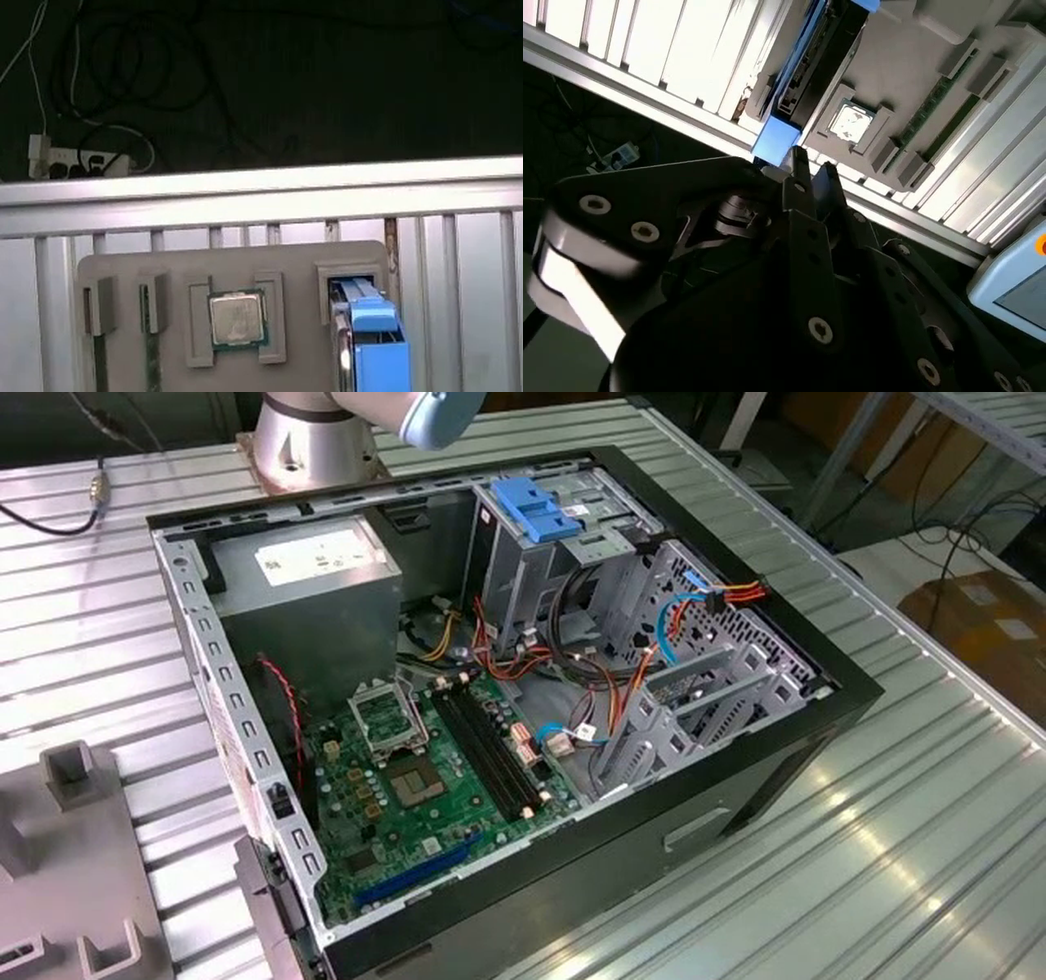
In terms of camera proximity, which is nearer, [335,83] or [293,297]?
[293,297]

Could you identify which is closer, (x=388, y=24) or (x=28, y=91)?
(x=388, y=24)

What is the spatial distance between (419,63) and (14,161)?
3.139 feet

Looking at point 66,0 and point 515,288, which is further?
point 66,0

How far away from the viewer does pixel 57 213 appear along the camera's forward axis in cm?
36.9

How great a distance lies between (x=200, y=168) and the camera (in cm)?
120.7

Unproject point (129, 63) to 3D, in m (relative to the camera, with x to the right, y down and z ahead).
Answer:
(-0.297, -0.303, 1.245)

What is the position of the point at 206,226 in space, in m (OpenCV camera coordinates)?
(-0.037, 0.021, 0.358)

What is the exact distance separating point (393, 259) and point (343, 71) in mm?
902

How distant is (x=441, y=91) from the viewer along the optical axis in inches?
45.67

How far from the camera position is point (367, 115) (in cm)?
117.4

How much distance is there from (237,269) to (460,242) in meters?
0.152

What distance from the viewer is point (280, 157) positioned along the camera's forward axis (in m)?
1.188

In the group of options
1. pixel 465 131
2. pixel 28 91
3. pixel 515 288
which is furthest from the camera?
pixel 28 91

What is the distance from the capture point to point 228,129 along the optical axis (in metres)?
1.206

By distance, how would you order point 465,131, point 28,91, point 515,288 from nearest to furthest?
point 515,288 < point 465,131 < point 28,91

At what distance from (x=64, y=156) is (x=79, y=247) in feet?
3.017

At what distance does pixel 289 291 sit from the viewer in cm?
34.0

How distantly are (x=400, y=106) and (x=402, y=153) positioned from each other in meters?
0.108

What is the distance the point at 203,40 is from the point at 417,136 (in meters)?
0.538

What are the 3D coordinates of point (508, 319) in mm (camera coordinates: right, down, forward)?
(168, 84, 333)

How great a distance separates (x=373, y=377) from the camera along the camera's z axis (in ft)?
0.606

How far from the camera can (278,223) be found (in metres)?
0.354
